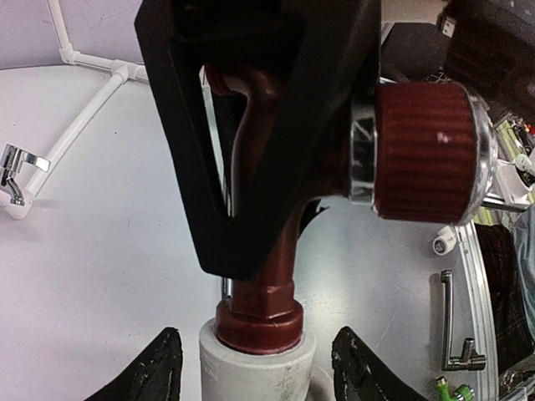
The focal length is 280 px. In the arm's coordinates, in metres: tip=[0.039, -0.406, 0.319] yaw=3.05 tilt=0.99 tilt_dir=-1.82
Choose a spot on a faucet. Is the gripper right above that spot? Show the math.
Faucet: at (13, 156)
Where the gripper would land: (261, 339)
Gap right in the image ≈ -0.265 m
Gap up in the image ≈ 0.161 m
Image right, in the arm's axes = (cos(yaw), sin(yaw)) = (cos(3.05), sin(3.05)) = (-0.996, 0.091)
Image up, in the arm's axes = (-sin(yaw), cos(yaw)) = (-0.091, -0.996)
Move = gap right × image right + gap up × image up = -0.265 × (-0.996, 0.091) + 0.161 × (-0.091, -0.996) = (0.249, -0.184) m
New position = tip + move = (0.039, -0.406) + (0.249, -0.184) = (0.288, -0.590) m
Distance to move = √(0.249² + (-0.184)²) = 0.310 m
Lined up (within 0.02 m)? 0.310 ≥ 0.02, so no
